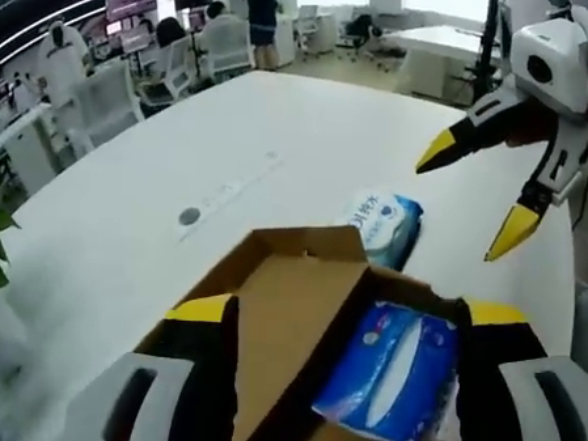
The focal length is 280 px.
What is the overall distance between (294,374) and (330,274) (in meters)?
0.112

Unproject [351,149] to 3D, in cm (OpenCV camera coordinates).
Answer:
(11.6, -14.4, 54.6)

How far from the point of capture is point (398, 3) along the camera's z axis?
331.9 centimetres

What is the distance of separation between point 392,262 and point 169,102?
258.5cm

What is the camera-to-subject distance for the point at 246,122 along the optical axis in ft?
2.266

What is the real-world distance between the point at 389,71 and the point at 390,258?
380.5 cm

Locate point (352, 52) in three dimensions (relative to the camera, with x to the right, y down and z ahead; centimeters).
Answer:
(92.7, -284.6, 404.1)

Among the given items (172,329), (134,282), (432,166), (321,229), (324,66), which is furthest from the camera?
(324,66)

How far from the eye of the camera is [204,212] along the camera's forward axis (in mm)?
458

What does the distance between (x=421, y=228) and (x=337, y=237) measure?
0.586 ft

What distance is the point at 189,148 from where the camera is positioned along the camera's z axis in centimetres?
62.7

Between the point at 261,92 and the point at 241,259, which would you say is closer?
the point at 241,259

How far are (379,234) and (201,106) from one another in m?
0.771

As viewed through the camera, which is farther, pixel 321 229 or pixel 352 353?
pixel 321 229

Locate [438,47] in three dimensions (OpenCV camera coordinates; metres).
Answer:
(1.046, -1.288, 1.577)

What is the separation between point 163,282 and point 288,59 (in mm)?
4183

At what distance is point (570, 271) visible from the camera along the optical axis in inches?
10.21

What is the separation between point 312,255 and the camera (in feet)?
1.024

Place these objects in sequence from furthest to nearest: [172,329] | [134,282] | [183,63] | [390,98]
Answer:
[183,63] > [390,98] > [134,282] > [172,329]

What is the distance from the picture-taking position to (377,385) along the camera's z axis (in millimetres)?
197

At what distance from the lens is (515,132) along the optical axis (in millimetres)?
180

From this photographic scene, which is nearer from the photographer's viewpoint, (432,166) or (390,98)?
(432,166)

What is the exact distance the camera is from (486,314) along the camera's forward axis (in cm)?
8.1
